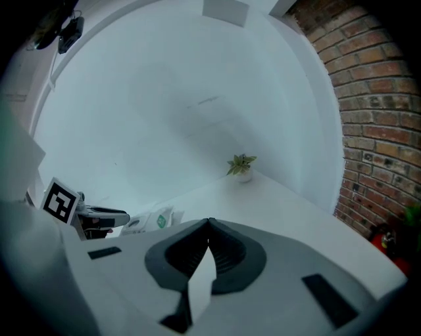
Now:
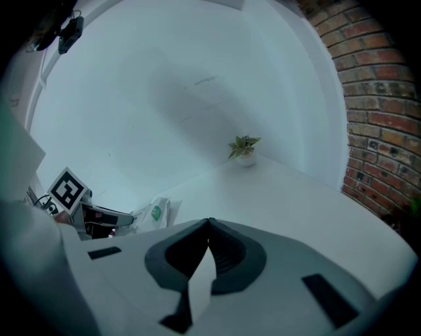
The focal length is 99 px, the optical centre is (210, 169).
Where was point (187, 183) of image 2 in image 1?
[189, 194]
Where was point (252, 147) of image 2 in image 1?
[248, 165]
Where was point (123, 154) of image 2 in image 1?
[130, 164]
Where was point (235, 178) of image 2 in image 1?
[232, 192]
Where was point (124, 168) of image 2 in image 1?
[130, 177]
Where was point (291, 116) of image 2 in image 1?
[288, 132]
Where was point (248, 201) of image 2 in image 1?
[243, 215]
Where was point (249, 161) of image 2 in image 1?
[246, 177]
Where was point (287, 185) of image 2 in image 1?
[278, 202]
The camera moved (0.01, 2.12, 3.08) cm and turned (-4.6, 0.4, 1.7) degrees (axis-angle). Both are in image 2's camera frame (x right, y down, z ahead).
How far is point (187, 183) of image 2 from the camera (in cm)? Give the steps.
Same point in image 1: (189, 194)
Lens distortion: small
With the camera's turn undone = (189, 194) rotated by (4.6, -0.4, -1.7) degrees = (189, 186)
Parallax in y = 186 − 183 = 3 px, too small to triangulate
Depth ≈ 35.1 cm
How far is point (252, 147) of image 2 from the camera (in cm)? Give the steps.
Same point in image 1: (248, 165)
Lens distortion: small
With the camera's turn undone = (248, 165) rotated by (4.6, -0.4, -1.7) degrees = (247, 156)
Parallax in y = 156 − 147 = 9 px, too small to triangulate
Depth ≈ 24.8 cm
